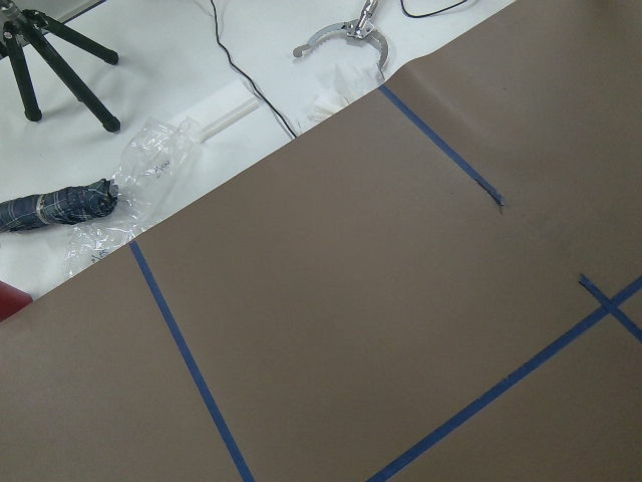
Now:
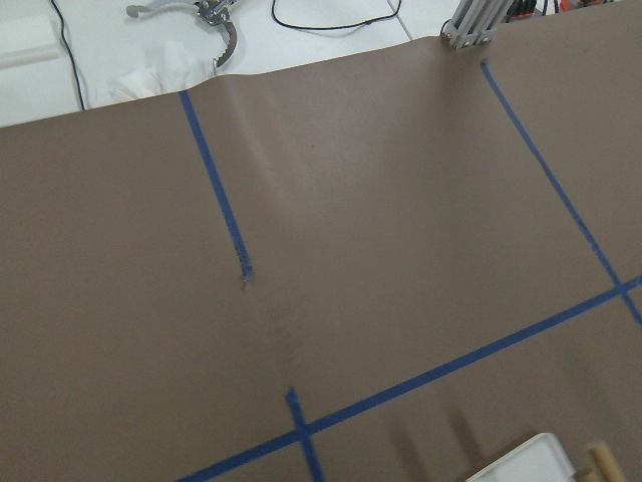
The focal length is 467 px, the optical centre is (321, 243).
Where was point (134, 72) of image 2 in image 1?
[321, 96]
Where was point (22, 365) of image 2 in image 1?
[361, 311]
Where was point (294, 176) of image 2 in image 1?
[502, 115]
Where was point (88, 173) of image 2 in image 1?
[343, 166]
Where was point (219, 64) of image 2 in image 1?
[381, 66]
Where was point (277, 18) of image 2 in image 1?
[410, 14]
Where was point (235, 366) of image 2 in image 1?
[525, 270]
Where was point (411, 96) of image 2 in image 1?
[572, 19]
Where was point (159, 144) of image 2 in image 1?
[384, 128]
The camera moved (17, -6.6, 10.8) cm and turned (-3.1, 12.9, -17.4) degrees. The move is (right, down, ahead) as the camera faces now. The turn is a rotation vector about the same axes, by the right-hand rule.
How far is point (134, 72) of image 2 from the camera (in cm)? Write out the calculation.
Match in image 1: (321, 96)
Lens distortion: small
With the camera's turn undone = (321, 96) rotated by (3.1, -12.9, 17.4) degrees = (265, 56)
Shift in x = 265 − 134 = 131 px
Pixels from centre = 265 − 321 = -56 px
Depth = (focal length × move right − pixels from centre × move ahead) / shift = (467 × 17 − (-56) × 10.8) / 131 = (7939 − (-604.8)) / 131 = 8543.8 / 131 = 65.2 cm
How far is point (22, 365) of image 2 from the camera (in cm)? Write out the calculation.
Match in image 1: (361, 311)
Lens distortion: small
With the camera's turn undone = (361, 311) rotated by (3.1, -12.9, 17.4) degrees = (238, 279)
Shift in x = 238 − 22 = 216 px
Pixels from centre = 238 − 321 = -83 px
Depth = (focal length × move right − pixels from centre × move ahead) / shift = (467 × 17 − (-83) × 10.8) / 216 = (7939 − (-896.4)) / 216 = 8835.4 / 216 = 40.9 cm
